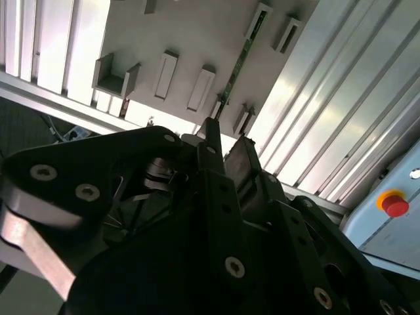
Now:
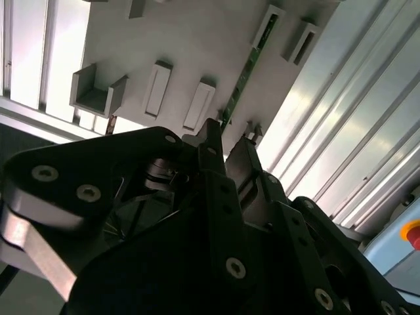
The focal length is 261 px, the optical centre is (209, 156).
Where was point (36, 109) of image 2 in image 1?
[59, 93]
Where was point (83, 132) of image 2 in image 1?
[99, 114]
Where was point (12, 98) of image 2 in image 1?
[38, 84]
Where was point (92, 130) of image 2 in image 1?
[107, 112]
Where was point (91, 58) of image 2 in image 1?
[109, 47]
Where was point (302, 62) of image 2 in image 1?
[288, 51]
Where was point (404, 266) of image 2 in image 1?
[381, 235]
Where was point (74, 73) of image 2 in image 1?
[97, 60]
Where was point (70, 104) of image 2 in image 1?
[92, 87]
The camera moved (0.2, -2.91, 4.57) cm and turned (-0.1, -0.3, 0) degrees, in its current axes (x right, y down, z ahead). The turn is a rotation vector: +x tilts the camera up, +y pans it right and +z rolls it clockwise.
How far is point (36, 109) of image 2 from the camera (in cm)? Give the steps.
Match in image 1: (59, 93)
Lens distortion: small
Without the rotation = (59, 93) rotated by (0.1, 0.3, 0) degrees = (61, 93)
Parallax in x = 61 − 36 = 25 px
Pixels from centre = 61 − 209 = -148 px
Depth = (focal length × move right − pixels from centre × move ahead) ÷ parallax = (261 × 0.2 − (-148) × 4.57) ÷ 25 = (52.2 − (-676.36)) ÷ 25 = 728.56 ÷ 25 = 29.1 cm
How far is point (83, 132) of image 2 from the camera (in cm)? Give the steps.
Match in image 1: (99, 114)
Lens distortion: small
Without the rotation = (99, 114) rotated by (0.1, 0.3, 0) degrees = (101, 114)
Parallax in x = 101 − 83 = 18 px
Pixels from centre = 101 − 209 = -108 px
Depth = (focal length × move right − pixels from centre × move ahead) ÷ parallax = (261 × 0.2 − (-108) × 4.57) ÷ 18 = (52.2 − (-493.56)) ÷ 18 = 545.76 ÷ 18 = 30.3 cm
